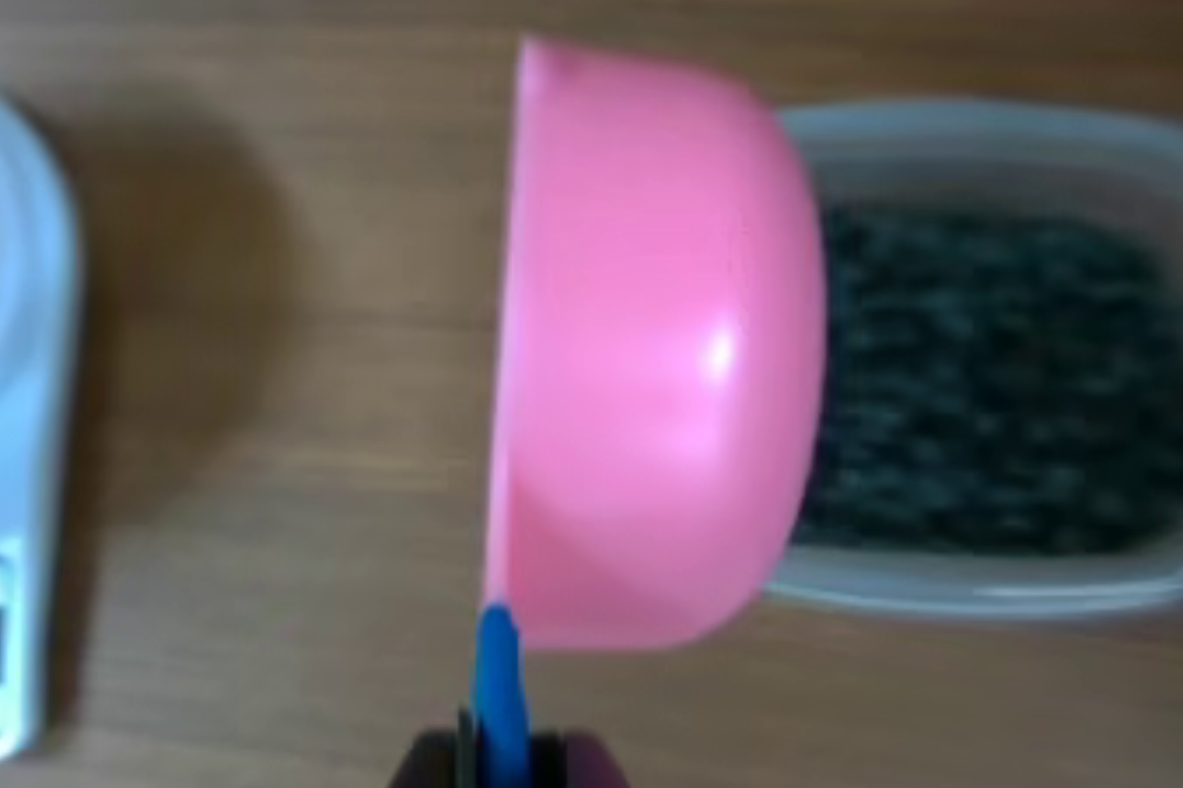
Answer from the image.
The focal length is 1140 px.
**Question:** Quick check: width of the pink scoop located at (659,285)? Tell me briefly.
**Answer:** Around 32 millimetres, I'd say.

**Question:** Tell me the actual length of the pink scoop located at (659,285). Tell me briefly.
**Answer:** I make the pink scoop located at (659,285) about 59 millimetres.

